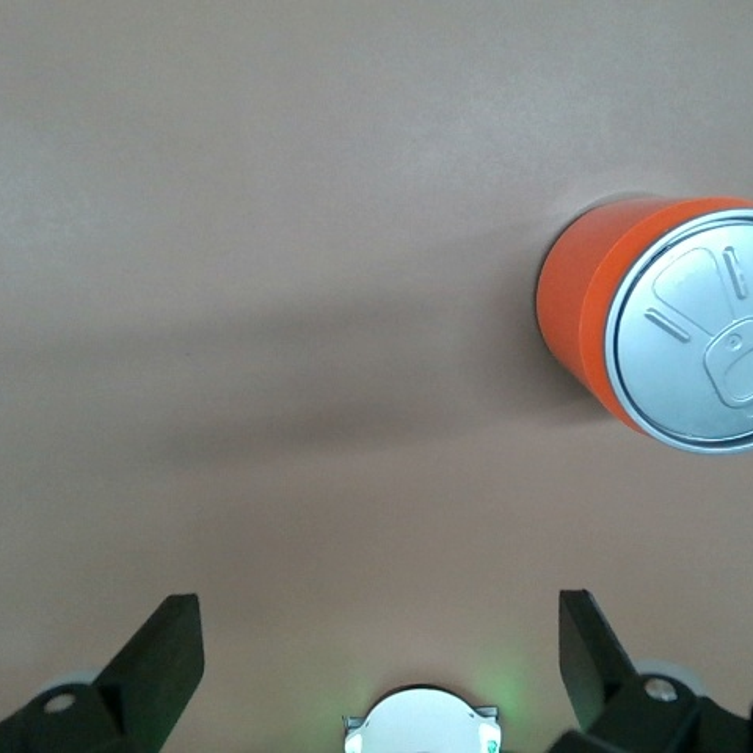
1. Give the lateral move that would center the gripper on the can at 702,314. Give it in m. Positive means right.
0.196
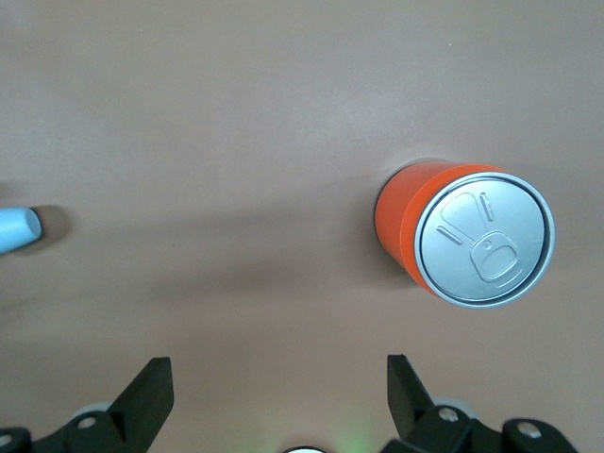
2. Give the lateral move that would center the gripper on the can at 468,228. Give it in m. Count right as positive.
0.204
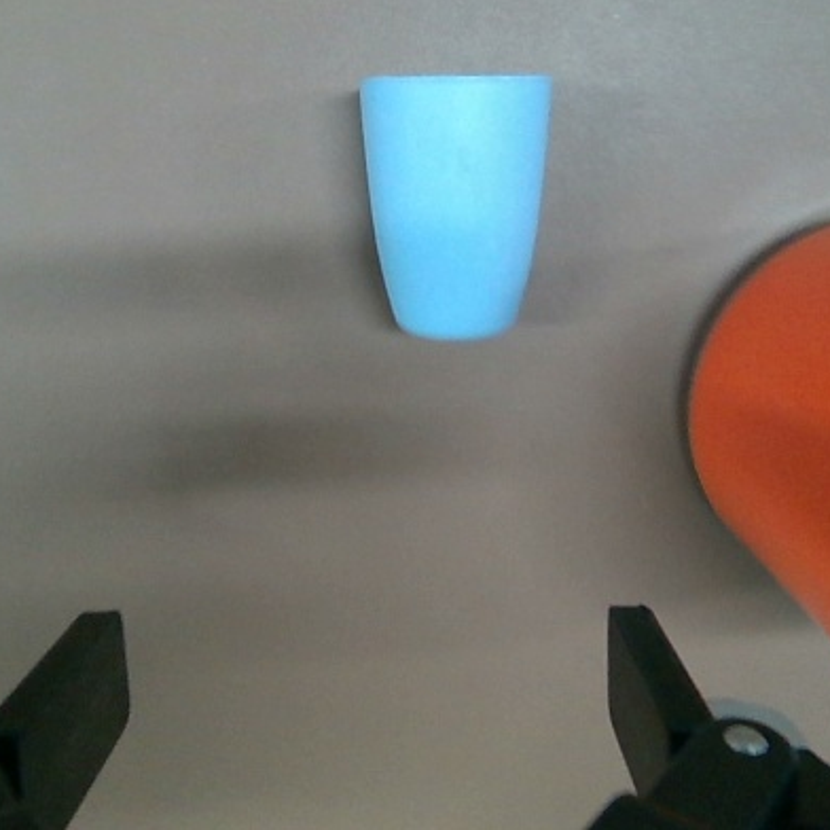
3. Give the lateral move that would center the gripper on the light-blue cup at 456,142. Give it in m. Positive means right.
0.025
